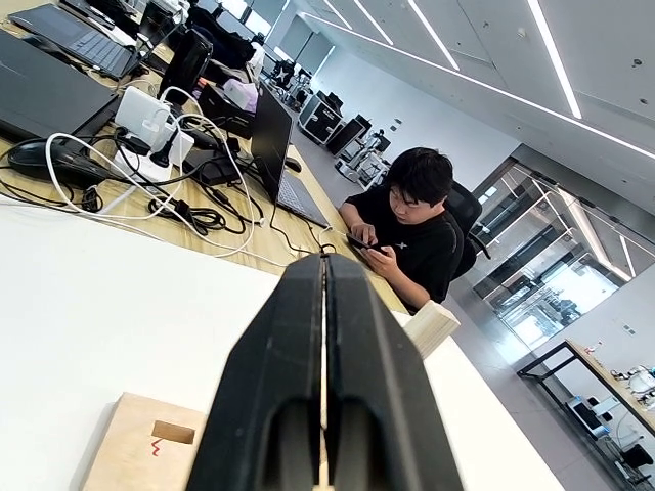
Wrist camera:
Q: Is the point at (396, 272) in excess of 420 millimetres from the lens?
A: yes
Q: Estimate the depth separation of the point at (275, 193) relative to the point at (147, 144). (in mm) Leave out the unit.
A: 301
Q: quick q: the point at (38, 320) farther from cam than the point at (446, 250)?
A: no
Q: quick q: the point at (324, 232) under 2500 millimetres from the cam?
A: yes
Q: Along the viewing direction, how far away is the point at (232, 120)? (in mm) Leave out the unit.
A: 1131
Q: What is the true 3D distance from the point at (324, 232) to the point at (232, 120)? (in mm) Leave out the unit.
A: 550
